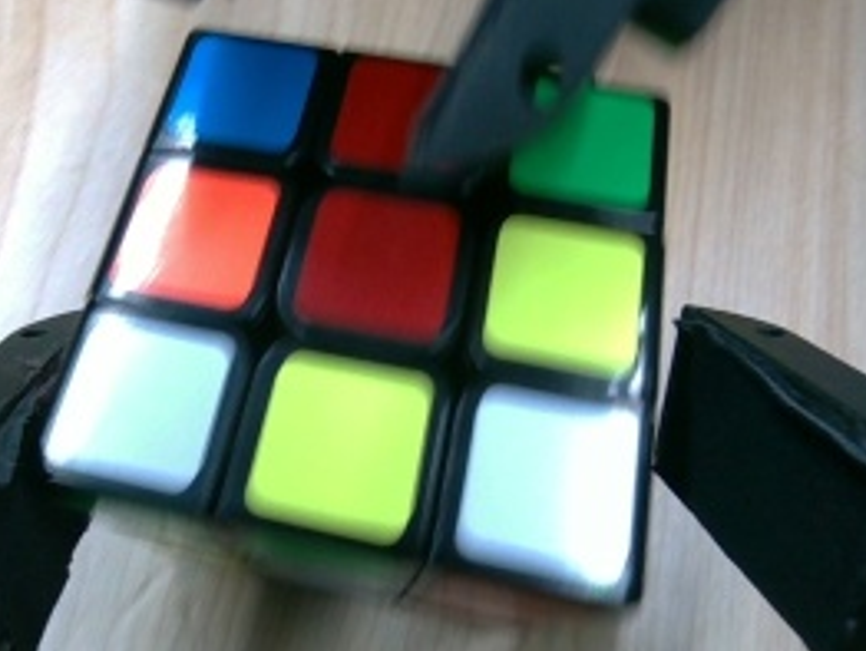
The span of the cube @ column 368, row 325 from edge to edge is 0.050 m.
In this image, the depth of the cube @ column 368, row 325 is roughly 0.063 m.
